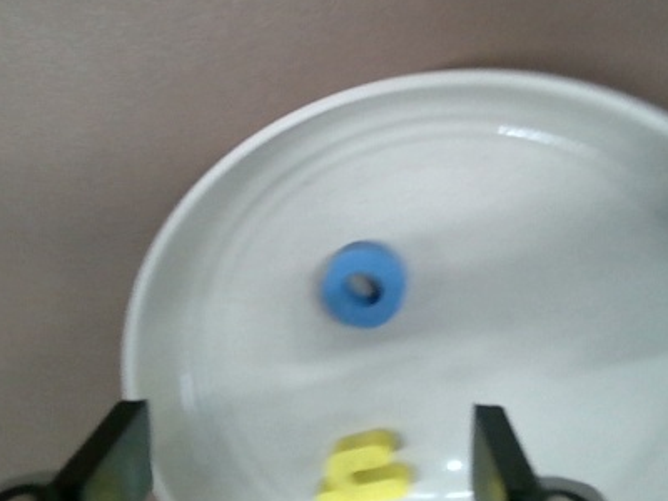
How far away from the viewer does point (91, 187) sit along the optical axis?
204 millimetres

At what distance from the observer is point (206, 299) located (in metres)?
0.199

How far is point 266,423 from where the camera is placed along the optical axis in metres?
0.220

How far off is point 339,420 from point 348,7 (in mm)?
130

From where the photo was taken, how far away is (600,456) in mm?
207

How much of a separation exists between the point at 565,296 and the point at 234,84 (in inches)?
4.47

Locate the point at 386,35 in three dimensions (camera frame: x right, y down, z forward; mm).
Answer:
(14, -58, 171)

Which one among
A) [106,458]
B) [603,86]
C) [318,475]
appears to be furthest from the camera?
[318,475]

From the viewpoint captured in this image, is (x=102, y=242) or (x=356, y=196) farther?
(x=102, y=242)

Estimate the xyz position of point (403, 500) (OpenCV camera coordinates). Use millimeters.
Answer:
(24, 84, 225)

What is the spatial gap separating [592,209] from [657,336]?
0.045 m

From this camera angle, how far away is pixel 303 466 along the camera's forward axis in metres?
0.226

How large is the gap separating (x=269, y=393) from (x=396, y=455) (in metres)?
0.047

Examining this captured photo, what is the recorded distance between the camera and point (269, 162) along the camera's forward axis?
0.172 m

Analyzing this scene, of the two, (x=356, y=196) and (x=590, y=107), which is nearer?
(x=590, y=107)

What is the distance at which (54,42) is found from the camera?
0.614 feet

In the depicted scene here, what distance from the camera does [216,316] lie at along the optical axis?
0.203 metres

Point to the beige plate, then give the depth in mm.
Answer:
(622, 291), 183 mm
